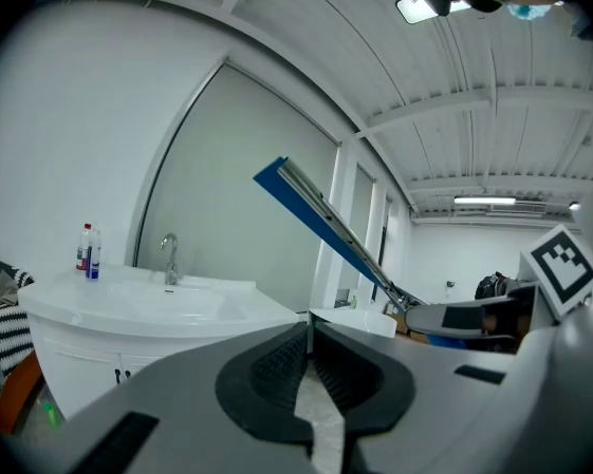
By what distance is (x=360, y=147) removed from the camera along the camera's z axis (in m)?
1.963

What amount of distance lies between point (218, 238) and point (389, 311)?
305.7 centimetres

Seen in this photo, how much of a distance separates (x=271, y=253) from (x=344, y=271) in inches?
46.75

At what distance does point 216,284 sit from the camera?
905mm

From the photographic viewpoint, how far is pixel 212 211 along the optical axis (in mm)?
1084

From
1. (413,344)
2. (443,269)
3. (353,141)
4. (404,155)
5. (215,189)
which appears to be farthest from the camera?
(443,269)

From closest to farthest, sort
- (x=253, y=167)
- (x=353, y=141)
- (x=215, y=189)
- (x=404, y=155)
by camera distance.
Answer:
(x=215, y=189)
(x=253, y=167)
(x=353, y=141)
(x=404, y=155)

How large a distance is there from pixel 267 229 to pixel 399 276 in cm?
324.2

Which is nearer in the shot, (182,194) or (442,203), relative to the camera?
(182,194)

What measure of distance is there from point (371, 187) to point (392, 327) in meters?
2.201

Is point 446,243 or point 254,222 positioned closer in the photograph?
point 254,222

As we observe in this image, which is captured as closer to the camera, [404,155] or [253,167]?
[253,167]

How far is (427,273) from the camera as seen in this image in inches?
129.84

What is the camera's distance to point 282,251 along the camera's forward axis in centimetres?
147.2

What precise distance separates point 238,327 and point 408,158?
10.333 ft

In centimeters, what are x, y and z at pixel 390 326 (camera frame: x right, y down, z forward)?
(92.4, 89.1, 129.0)

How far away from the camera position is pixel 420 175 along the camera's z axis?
8.152 feet

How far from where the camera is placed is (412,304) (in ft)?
0.452

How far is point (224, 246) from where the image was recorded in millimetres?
1144

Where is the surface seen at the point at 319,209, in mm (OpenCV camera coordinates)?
(12, -14, 82)

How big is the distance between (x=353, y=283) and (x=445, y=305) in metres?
2.408

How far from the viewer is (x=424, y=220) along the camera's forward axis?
3.484 metres

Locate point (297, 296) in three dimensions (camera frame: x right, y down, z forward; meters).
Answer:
(0.007, 0.622, 1.607)
